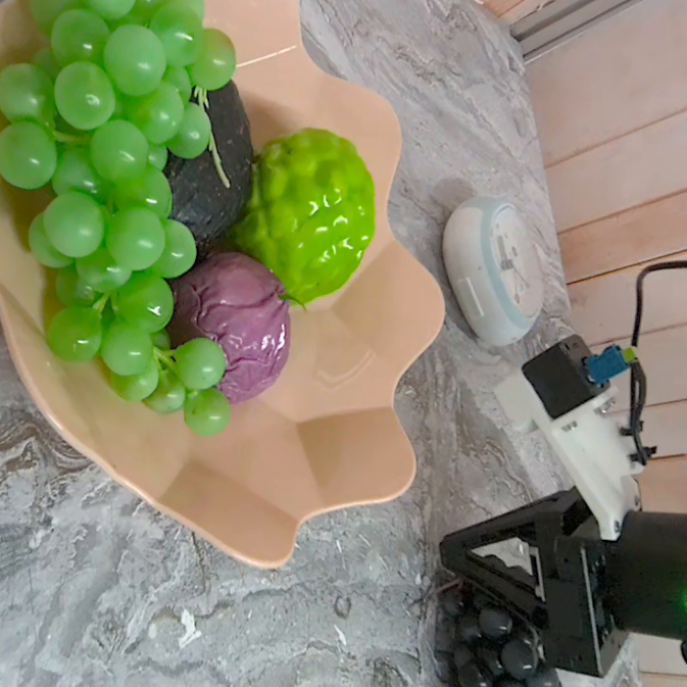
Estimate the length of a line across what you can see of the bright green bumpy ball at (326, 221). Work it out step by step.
Physical span ~ 5.6 cm
Edges: (251, 195), (372, 237)
Apparent span = sqrt((372 - 251)**2 + (237 - 195)**2) = 128 px
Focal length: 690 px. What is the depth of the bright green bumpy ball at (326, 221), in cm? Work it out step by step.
Distance from the camera = focal length * physical span / apparent span = 690 * 5.6 / 128 = 30.2 cm
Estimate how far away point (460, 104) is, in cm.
59.4
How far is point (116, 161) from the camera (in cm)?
21.0
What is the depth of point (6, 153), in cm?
20.8
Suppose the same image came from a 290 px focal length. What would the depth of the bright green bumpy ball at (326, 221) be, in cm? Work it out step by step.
Distance from the camera = focal length * physical span / apparent span = 290 * 5.6 / 128 = 12.7 cm
